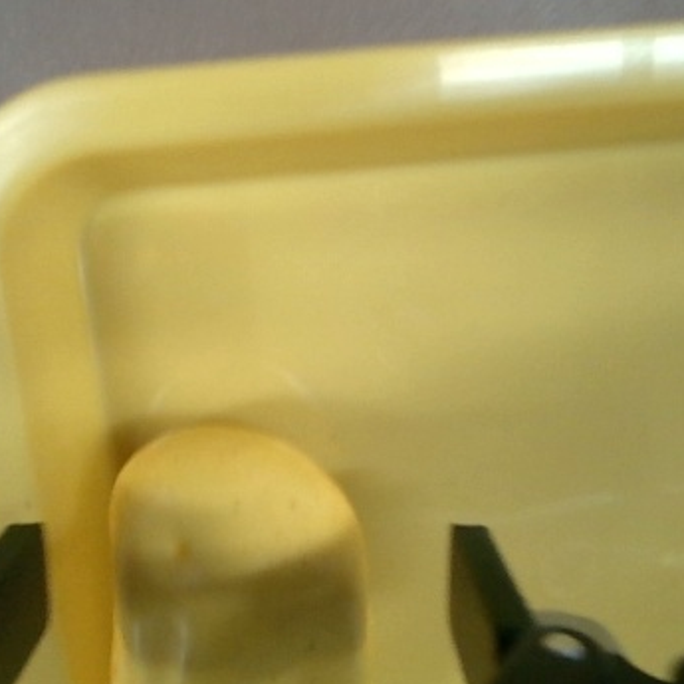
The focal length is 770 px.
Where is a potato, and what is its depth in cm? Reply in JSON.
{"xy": [234, 585], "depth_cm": 16.5}
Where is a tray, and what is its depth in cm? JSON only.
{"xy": [490, 98], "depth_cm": 16.3}
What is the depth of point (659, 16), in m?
0.177
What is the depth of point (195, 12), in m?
0.175
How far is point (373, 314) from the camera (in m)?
0.190
